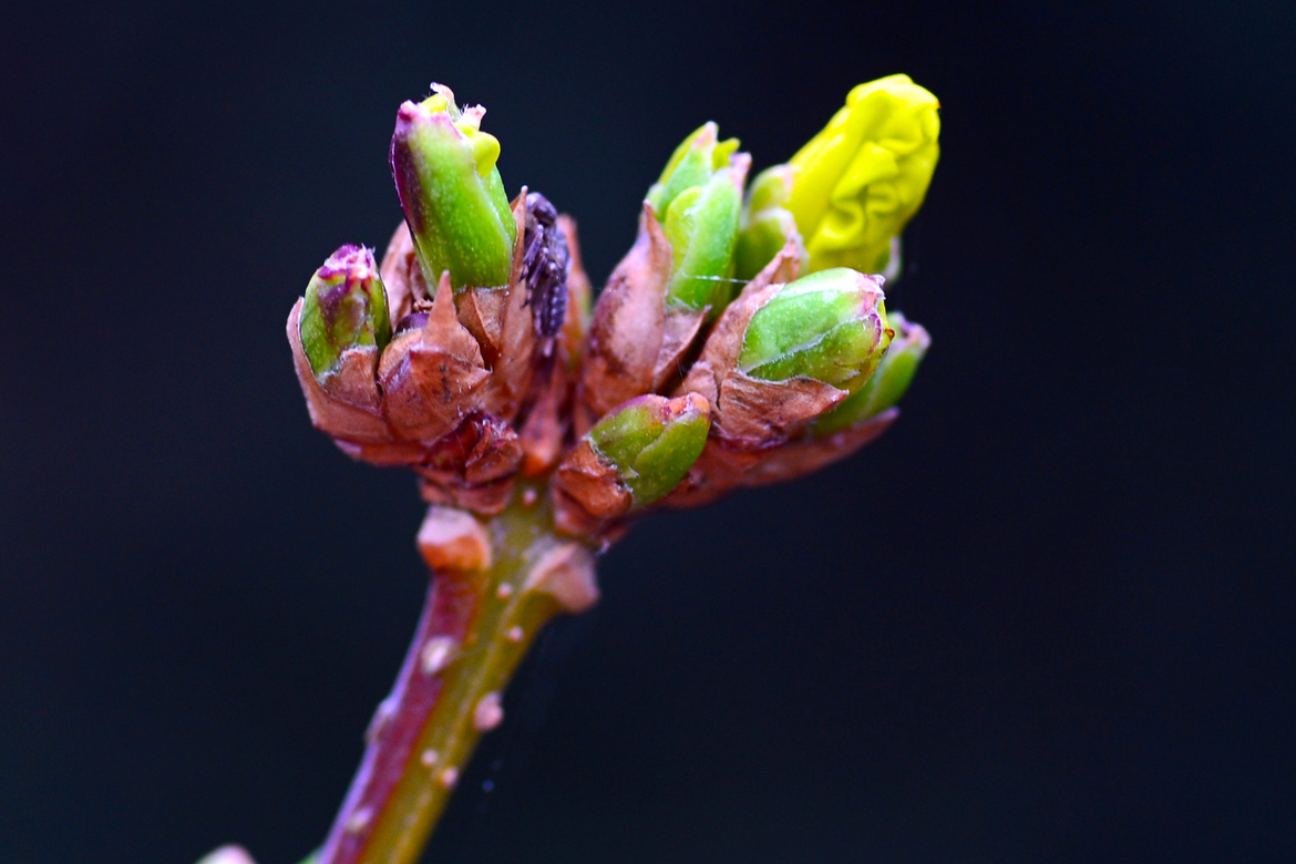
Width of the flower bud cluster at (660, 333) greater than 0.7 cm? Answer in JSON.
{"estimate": true}
